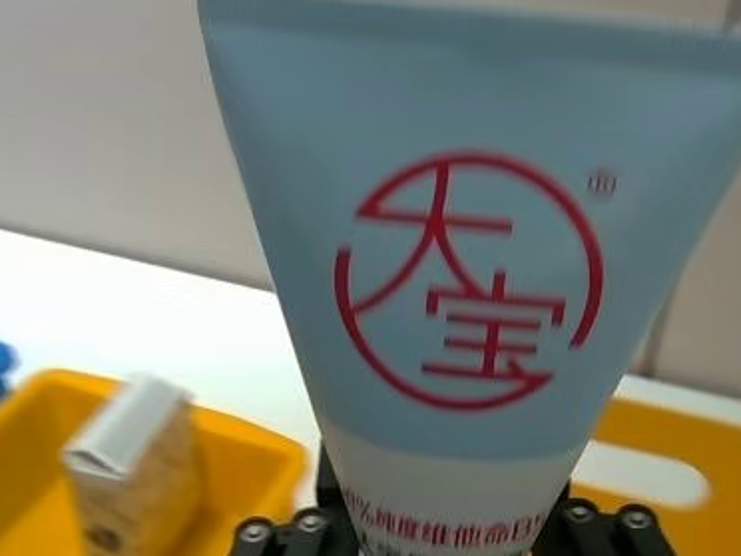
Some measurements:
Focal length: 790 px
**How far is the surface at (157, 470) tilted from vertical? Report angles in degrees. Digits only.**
2

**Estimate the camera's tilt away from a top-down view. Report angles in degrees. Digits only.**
55

